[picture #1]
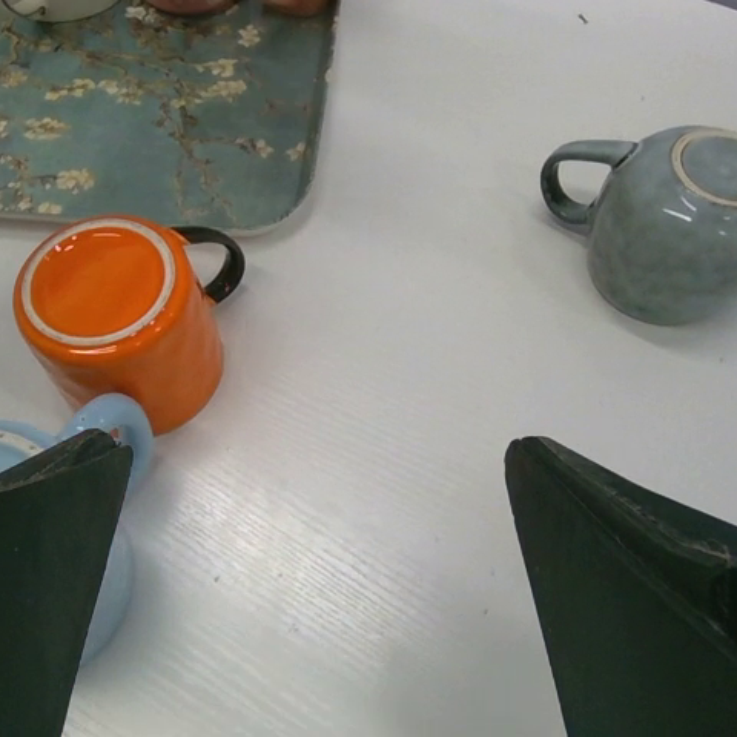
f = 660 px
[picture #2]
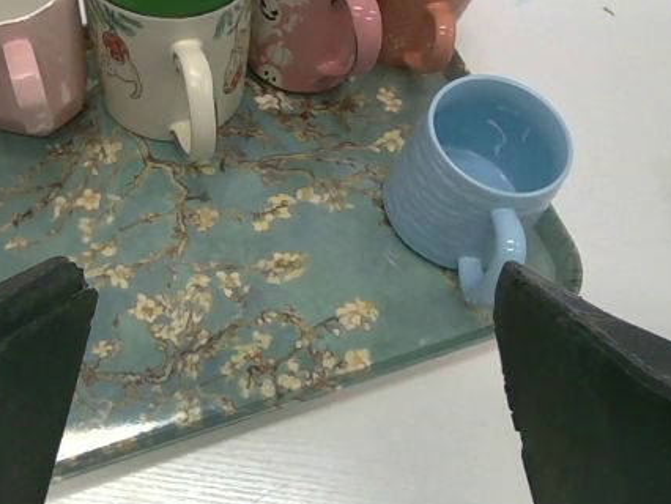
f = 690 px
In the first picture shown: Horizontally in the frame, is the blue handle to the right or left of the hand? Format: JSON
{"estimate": "left"}

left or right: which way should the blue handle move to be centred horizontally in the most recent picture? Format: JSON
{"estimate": "left"}

